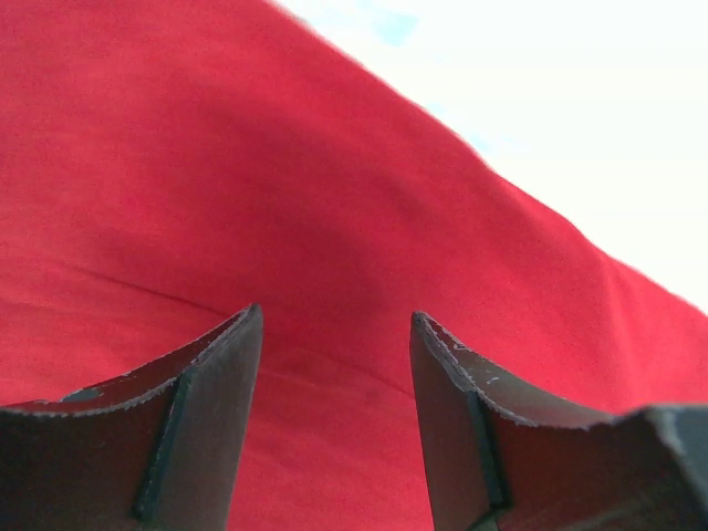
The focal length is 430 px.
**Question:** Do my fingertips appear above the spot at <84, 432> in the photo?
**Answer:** yes

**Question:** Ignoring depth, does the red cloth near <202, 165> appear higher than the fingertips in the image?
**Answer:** yes

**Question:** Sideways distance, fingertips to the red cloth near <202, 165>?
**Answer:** left by 5.1 centimetres

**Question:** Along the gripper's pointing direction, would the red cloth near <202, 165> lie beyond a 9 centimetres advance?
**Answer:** no

